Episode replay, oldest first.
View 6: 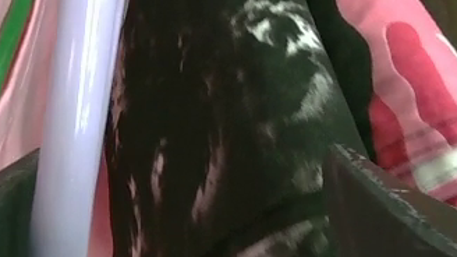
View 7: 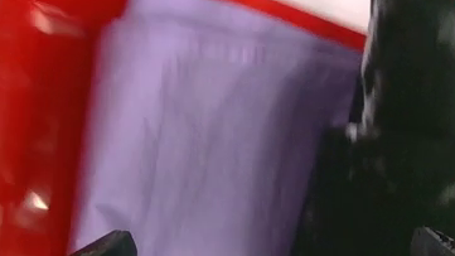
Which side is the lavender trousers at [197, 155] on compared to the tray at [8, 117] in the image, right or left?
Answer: Right.
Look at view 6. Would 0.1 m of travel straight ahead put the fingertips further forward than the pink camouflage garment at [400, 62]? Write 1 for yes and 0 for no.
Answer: 1
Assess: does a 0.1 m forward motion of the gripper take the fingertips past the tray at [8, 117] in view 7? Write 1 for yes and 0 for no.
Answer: 1
